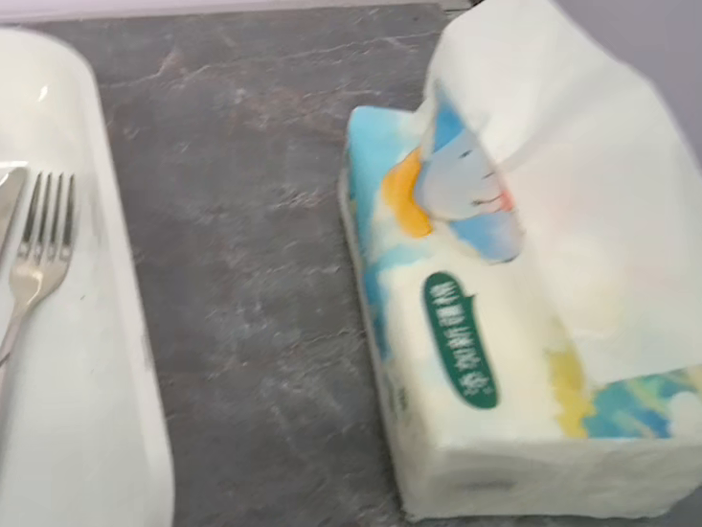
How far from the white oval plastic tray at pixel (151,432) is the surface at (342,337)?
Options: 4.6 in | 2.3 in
4.6 in
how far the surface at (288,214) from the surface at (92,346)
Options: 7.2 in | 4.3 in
4.3 in
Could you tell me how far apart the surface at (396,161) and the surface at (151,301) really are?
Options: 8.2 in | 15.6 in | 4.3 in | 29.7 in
4.3 in
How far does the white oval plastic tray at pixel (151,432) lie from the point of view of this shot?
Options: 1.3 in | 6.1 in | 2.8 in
6.1 in
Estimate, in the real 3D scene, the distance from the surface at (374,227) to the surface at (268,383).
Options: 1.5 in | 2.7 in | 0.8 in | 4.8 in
2.7 in
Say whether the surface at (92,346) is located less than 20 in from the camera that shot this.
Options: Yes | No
Yes
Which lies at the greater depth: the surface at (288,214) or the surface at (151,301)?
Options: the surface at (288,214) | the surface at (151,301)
the surface at (288,214)
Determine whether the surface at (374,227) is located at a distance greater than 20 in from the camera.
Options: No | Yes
No
